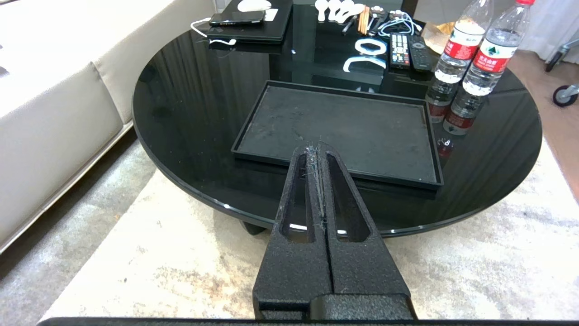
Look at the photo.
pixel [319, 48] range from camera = 0.855 m
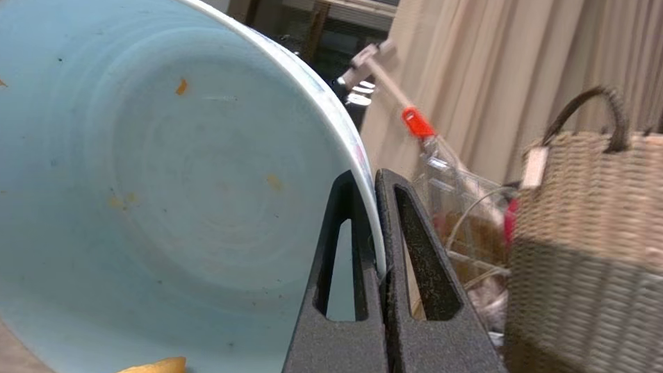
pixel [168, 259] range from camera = 0.185 m
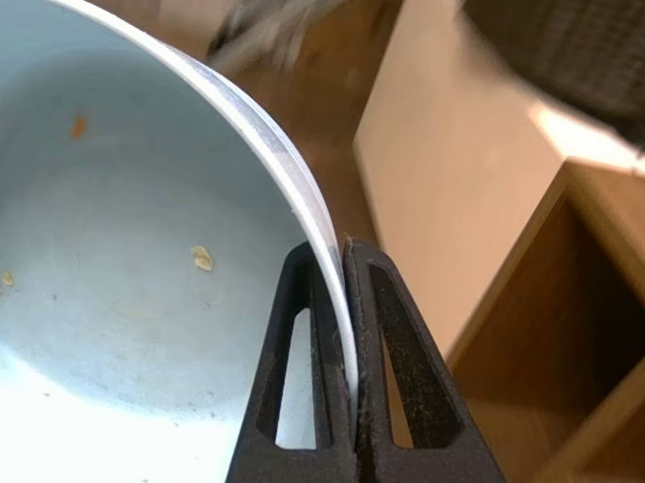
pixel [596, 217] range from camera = 0.467 m
